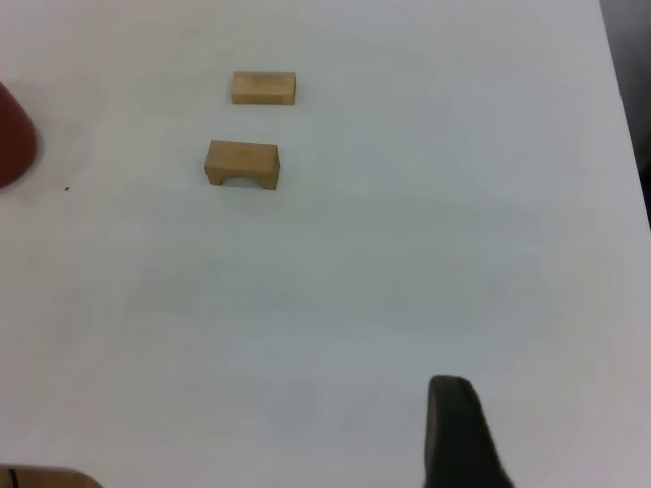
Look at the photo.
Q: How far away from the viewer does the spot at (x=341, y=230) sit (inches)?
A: 21.4 inches.
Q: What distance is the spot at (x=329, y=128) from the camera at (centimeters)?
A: 60.1 centimeters.
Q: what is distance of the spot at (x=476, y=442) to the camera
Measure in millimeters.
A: 98 millimeters.
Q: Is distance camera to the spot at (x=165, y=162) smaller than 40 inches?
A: Yes.
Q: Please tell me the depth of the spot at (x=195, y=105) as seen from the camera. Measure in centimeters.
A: 62.0 centimeters.
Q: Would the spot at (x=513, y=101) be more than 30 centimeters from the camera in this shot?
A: Yes.
